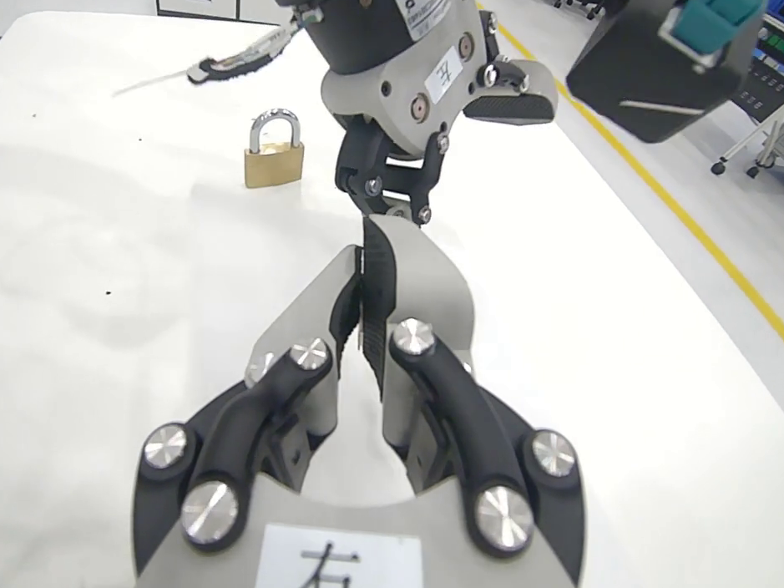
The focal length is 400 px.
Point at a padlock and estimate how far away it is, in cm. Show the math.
Position in the image: (272, 163)
Edge pixels: (248, 148), (303, 148)
Size in pixels = 303 - 248 = 55 px
Real size ≈ 4.2 cm
Distance from the camera = focal length * real size / size in pixels = 400 * 4.2 / 55 = 30.5 cm
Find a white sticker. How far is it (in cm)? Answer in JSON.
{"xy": [321, 580], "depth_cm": 4.9}
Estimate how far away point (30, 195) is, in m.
0.275
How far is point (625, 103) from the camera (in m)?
0.114
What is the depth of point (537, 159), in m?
0.406
